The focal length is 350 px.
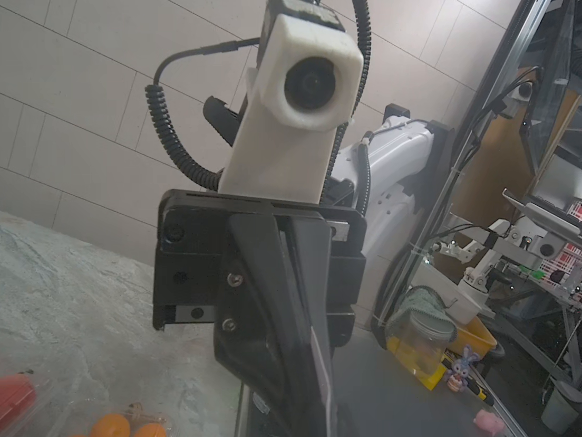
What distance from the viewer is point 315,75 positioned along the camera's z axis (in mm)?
143

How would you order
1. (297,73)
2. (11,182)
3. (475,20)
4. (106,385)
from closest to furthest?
(297,73), (106,385), (475,20), (11,182)

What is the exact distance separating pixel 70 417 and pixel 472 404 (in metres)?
0.66

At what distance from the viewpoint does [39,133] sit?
680 millimetres

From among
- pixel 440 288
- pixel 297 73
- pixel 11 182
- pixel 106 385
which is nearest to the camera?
pixel 297 73

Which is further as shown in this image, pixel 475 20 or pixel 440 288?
pixel 440 288

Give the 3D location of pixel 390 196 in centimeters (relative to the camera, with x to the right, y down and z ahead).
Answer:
(11.8, -2.3, 40.4)

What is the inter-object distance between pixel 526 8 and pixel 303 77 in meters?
0.68

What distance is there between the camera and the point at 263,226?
0.13 meters

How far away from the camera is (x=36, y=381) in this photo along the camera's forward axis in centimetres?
39.2

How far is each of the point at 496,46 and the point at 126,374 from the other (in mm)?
782

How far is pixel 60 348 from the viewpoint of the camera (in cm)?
44.7

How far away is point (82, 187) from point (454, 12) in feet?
2.48

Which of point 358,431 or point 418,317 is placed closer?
point 358,431

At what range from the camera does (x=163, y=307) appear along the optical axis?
0.16 meters

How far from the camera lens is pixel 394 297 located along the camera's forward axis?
702 mm

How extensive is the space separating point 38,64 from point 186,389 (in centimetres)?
56.5

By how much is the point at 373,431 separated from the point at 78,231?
630mm

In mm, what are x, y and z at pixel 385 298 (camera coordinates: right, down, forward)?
(197, 156, 717)

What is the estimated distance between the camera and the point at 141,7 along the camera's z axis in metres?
0.62

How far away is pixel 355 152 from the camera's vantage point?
13.99 inches

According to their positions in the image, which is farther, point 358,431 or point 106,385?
point 358,431

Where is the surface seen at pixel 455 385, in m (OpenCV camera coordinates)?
(0.326, 0.307, 0.670)
